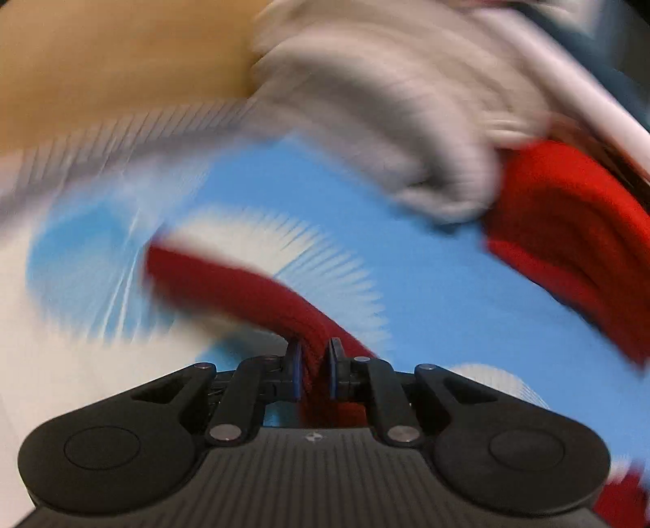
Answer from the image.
Q1. Say which is nearer to the lens: the spot at pixel (178, 96) or the spot at pixel (428, 209).
A1. The spot at pixel (428, 209)

Q2. Identify whichever of the spot at pixel (232, 481) and the spot at pixel (232, 87) lies farther from the camera.
A2. The spot at pixel (232, 87)

Q3. Let me know whether the spot at pixel (510, 446) is farther from the camera than 0.09m. Yes or no?
A3. No

Q4. Estimate the real-world distance between the spot at pixel (90, 128) and the spot at pixel (178, 96). (Unit: metres)
A4. 0.203m

Q5. Tell me the distance from the viewpoint to the spot at pixel (90, 128). (Unit: metres)
A5. 0.393m

